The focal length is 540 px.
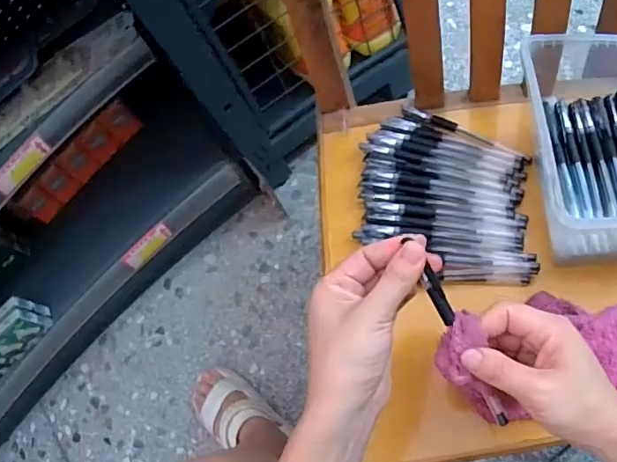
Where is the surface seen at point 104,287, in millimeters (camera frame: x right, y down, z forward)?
(-348, 77, 868)

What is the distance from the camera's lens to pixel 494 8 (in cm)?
42.9

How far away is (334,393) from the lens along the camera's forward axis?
1.022ft

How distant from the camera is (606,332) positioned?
38.7cm

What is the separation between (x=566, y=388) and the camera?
29.1 cm

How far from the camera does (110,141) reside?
92.1 cm

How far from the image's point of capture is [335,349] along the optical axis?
1.042 feet

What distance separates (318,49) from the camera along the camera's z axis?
50.1cm

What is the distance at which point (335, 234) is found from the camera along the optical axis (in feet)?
1.684

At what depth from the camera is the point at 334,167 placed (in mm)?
544
